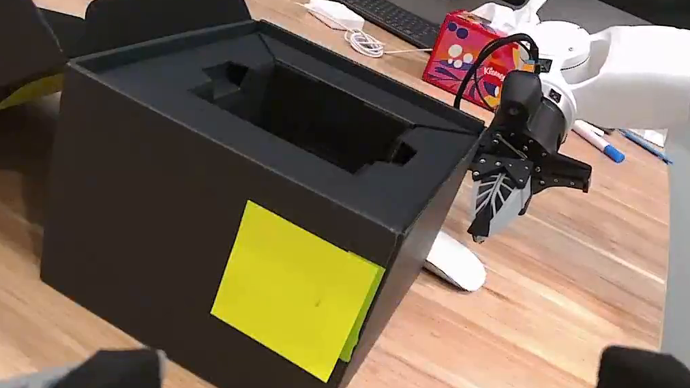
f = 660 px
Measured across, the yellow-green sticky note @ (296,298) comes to 80mm.
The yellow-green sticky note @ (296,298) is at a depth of 349mm.
